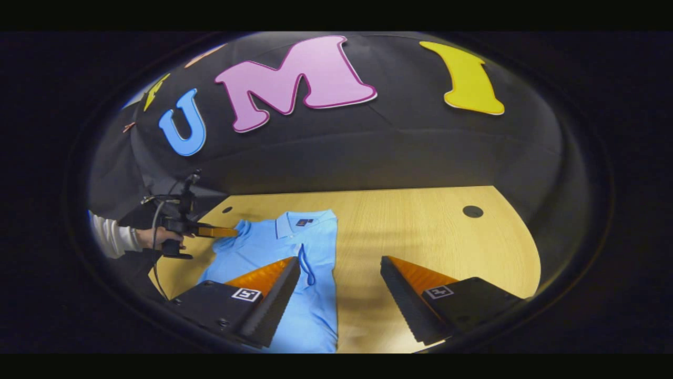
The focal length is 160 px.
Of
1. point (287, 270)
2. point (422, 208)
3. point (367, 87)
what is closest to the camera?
point (287, 270)

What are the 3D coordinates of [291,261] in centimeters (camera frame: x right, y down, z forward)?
(-4.3, 6.4, 13.6)

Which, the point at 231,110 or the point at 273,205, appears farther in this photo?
the point at 273,205

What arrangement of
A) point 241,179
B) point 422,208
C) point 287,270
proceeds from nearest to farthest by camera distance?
point 287,270
point 422,208
point 241,179

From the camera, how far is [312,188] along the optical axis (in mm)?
556

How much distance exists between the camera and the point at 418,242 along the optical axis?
0.30 metres

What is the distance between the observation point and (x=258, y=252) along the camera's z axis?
0.35 meters

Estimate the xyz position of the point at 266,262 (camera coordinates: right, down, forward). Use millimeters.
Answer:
(-164, 161, 319)

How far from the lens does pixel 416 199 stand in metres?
0.43

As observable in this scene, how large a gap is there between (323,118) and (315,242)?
0.33 meters

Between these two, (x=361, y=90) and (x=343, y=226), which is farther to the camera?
(x=343, y=226)

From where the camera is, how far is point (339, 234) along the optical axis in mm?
378

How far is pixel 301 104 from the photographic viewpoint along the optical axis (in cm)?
29.5

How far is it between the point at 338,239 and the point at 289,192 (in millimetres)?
332

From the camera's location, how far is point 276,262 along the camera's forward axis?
0.428 ft

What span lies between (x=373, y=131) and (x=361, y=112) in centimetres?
6.3

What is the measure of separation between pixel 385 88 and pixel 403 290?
1.262ft

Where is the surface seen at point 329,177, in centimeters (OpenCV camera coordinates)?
(-2.4, -9.0, 50.1)

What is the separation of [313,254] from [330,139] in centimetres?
31.6

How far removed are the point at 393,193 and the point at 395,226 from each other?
0.533 ft

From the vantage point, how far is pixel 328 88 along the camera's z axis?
0.26m

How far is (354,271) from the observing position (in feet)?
0.91

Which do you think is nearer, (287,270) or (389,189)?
(287,270)
